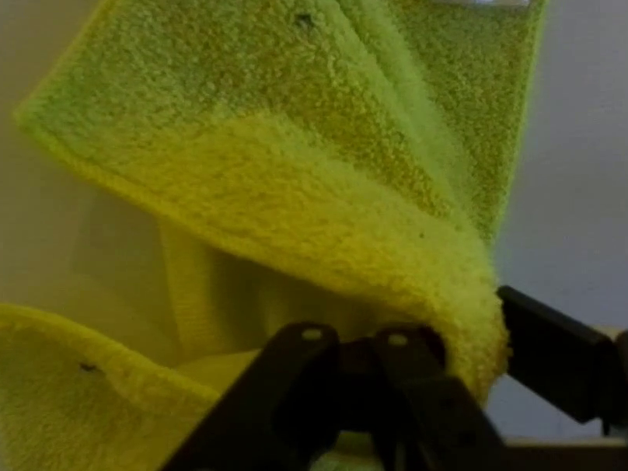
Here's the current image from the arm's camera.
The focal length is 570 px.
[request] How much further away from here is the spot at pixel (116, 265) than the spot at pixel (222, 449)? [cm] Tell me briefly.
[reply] By about 12.2 cm.
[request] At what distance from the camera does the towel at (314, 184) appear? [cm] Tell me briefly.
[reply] Its depth is about 15.8 cm.
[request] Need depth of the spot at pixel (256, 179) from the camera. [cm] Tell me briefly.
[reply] Roughly 16.2 cm.
